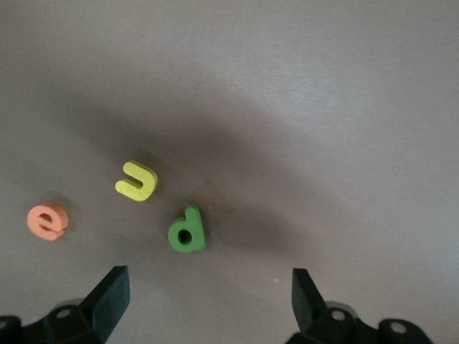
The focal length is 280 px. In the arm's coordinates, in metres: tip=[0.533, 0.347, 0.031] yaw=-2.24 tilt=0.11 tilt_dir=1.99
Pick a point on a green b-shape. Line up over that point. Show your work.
Green b-shape: at (187, 238)
Spot straight below the gripper: (218, 243)
Gap right in the picture ≈ -0.022 m
Gap up in the picture ≈ 0.004 m
Picture right, in the arm's axes = (cos(yaw), sin(yaw)) = (cos(-2.24), sin(-2.24)) = (-0.620, -0.784)
Picture up, in the arm's axes = (-sin(yaw), cos(yaw)) = (0.784, -0.620)
Move = gap right × picture right + gap up × picture up = -0.022 × (-0.620, -0.784) + 0.004 × (0.784, -0.620) = (0.017, 0.015) m
New position = tip + move = (0.533, 0.347) + (0.017, 0.015) = (0.550, 0.362) m
Length of the move = √(0.017² + 0.015²) = 0.023 m
Already lined up (within 0.02 m)? 0.023 ≥ 0.02, so no
